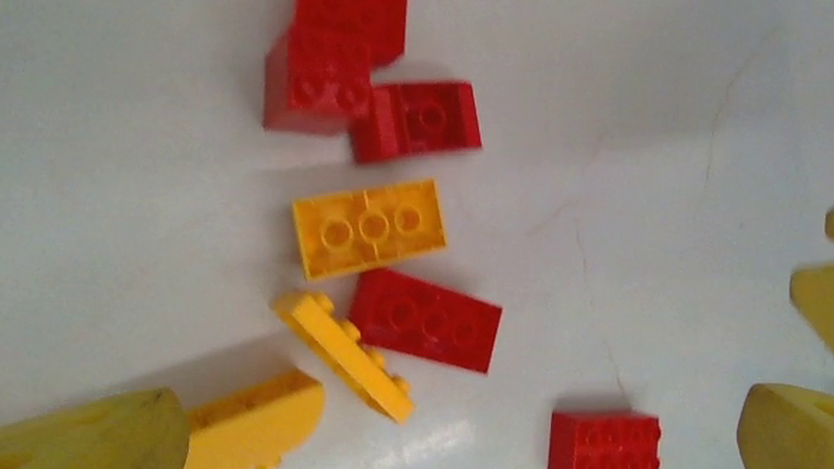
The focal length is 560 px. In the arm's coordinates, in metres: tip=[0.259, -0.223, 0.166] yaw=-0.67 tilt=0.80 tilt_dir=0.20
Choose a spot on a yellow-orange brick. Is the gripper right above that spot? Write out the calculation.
Yellow-orange brick: pixel (371, 228)
Where the gripper would land: (253, 341)
Gap right in the picture ~ 0.041 m
Gap up in the picture ~ 0.044 m
Picture right, in the arm's axes = (cos(yaw), sin(yaw)) = (cos(-0.67), sin(-0.67)) = (0.784, -0.621)
Picture up, in the arm's axes = (-sin(yaw), cos(yaw)) = (0.621, 0.784)
Move = gap right * picture right + gap up * picture up = 0.041 * (0.784, -0.621) + 0.044 * (0.621, 0.784) = (0.059, 0.009) m
Goal = tip + move = (0.259, -0.223) + (0.059, 0.009) = (0.318, -0.214) m
Length of the move = sqrt(0.059**2 + 0.009**2) = 0.060 m
Lined up (within 0.02 m)? 0.060 >= 0.02, so no
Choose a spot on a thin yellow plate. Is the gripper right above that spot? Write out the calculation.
Thin yellow plate: pixel (343, 358)
Where the gripper would land: (253, 341)
Gap right in the picture ~ 0.025 m
Gap up in the picture ~ -0.006 m
Picture right, in the arm's axes = (cos(yaw), sin(yaw)) = (cos(-0.67), sin(-0.67)) = (0.784, -0.621)
Picture up, in the arm's axes = (-sin(yaw), cos(yaw)) = (0.621, 0.784)
Move = gap right * picture right + gap up * picture up = 0.025 * (0.784, -0.621) + (-0.006) * (0.621, 0.784) = (0.016, -0.020) m
Goal = tip + move = (0.259, -0.223) + (0.016, -0.020) = (0.275, -0.243) m
Length of the move = sqrt(0.016**2 + (-0.020)**2) = 0.026 m
Lined up (within 0.02 m)? 0.026 >= 0.02, so no
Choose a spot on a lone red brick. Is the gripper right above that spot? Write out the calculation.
Lone red brick: pixel (605, 448)
Where the gripper would land: (253, 341)
Gap right in the picture ~ 0.173 m
Gap up in the picture ~ -0.066 m
Picture right, in the arm's axes = (cos(yaw), sin(yaw)) = (cos(-0.67), sin(-0.67)) = (0.784, -0.621)
Picture up, in the arm's axes = (-sin(yaw), cos(yaw)) = (0.621, 0.784)
Move = gap right * picture right + gap up * picture up = 0.173 * (0.784, -0.621) + (-0.066) * (0.621, 0.784) = (0.095, -0.159) m
Goal = tip + move = (0.259, -0.223) + (0.095, -0.159) = (0.354, -0.382) m
Length of the move = sqrt(0.095**2 + (-0.159)**2) = 0.185 m
Lined up (within 0.02 m)? 0.185 >= 0.02, so no
